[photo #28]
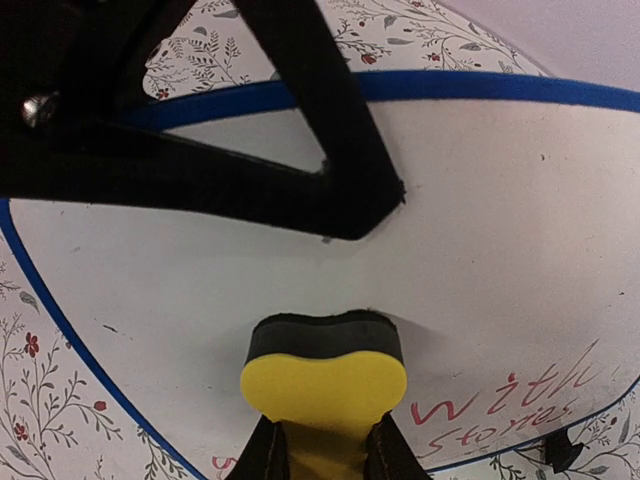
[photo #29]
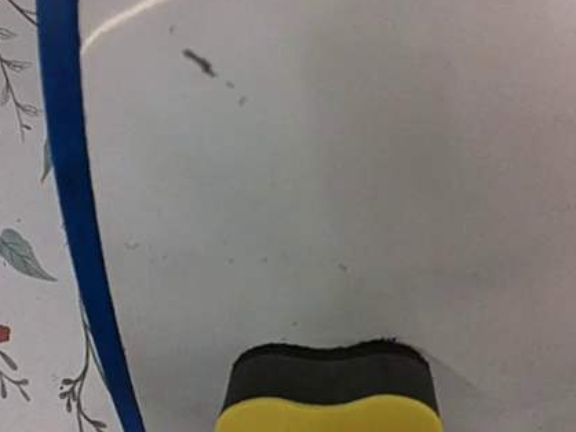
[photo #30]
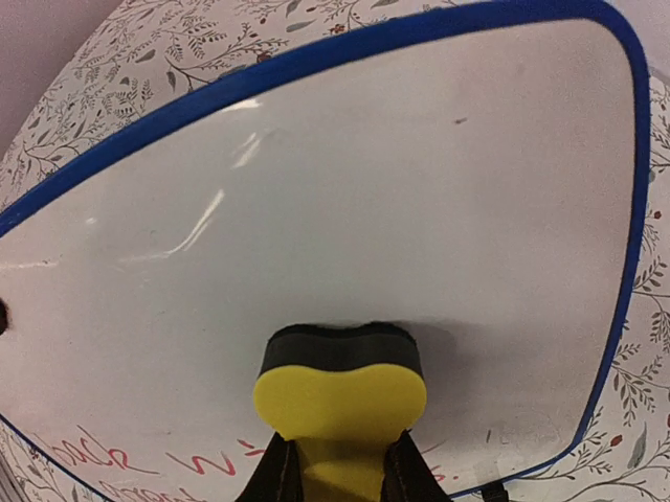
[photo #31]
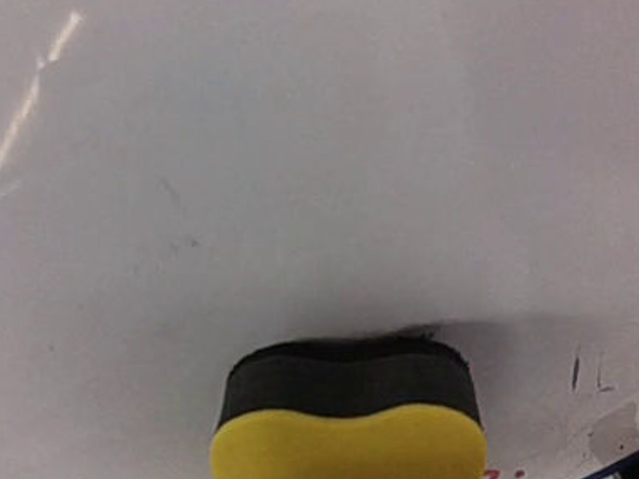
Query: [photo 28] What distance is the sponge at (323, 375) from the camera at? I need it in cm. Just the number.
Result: 7.1
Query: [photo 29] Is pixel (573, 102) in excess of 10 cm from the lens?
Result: no
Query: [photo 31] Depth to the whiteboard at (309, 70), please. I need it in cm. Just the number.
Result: 6.2
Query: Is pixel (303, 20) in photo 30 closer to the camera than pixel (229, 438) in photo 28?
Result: no
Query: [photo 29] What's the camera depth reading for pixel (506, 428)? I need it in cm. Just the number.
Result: 10.5
